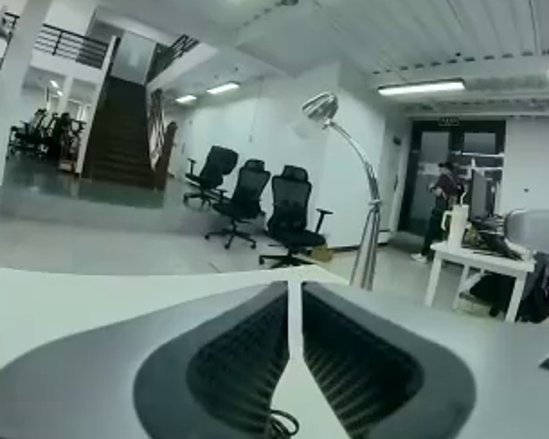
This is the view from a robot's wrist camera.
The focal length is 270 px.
Can you tell how far the arched lamp @ (321, 108) is from the camera? (in meters)
=> 0.43
Depth check: which is nearer the camera, the spot at pixel (240, 114) or the spot at pixel (440, 53)?
=> spot at pixel (440, 53)
So how far away from us is the spot at pixel (260, 80) in this picture? (in meters)
=> 4.42
If I'm looking through this camera, how far away is the spot at pixel (126, 256)? (in meters)
=> 2.47
How far is the spot at pixel (416, 277) from where the picture was taken? (in meters)
=> 3.28
depth of the spot at pixel (251, 202)
(in meters)
=> 3.56
